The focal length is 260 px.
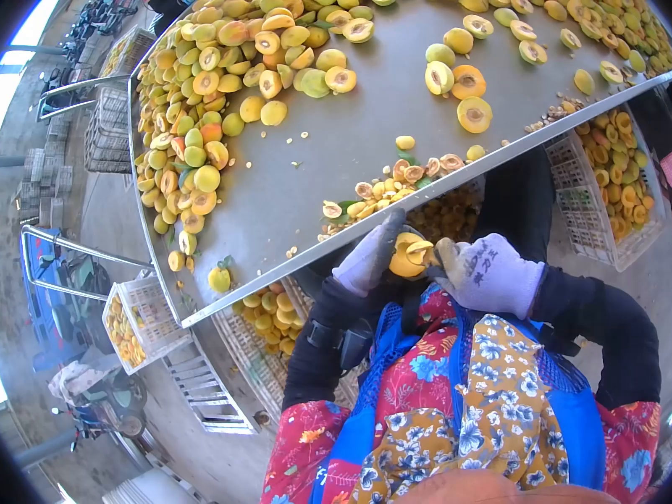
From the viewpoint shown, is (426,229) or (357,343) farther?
(426,229)

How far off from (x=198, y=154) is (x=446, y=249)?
54.1 centimetres

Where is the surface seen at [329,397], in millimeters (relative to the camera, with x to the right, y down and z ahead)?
(-12, 238, 372)

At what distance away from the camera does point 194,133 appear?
1.578 feet

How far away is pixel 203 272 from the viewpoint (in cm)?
60.7

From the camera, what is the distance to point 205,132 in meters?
0.490

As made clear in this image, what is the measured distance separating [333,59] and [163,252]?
2.214 ft

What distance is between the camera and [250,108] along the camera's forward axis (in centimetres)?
47.7

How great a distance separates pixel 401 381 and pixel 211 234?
0.531 m

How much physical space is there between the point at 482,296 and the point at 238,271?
50.2 centimetres

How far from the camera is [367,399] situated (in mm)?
248

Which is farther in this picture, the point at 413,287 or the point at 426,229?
the point at 426,229

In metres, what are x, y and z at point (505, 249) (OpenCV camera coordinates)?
(0.196, -0.003, 0.253)

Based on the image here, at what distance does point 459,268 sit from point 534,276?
0.092 metres

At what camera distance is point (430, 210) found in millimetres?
676

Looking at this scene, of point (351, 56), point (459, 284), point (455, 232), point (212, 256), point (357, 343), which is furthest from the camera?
point (455, 232)

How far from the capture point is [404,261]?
1.116 ft

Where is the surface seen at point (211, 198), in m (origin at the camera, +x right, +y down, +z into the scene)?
(-0.285, -0.121, 0.531)

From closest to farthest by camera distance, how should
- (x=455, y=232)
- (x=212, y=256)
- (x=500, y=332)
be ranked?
1. (x=500, y=332)
2. (x=212, y=256)
3. (x=455, y=232)

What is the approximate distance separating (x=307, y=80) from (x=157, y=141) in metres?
0.440

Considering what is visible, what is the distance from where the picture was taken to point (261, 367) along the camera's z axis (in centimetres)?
84.9

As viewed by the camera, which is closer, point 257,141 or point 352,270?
point 352,270

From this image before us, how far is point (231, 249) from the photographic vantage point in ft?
1.853
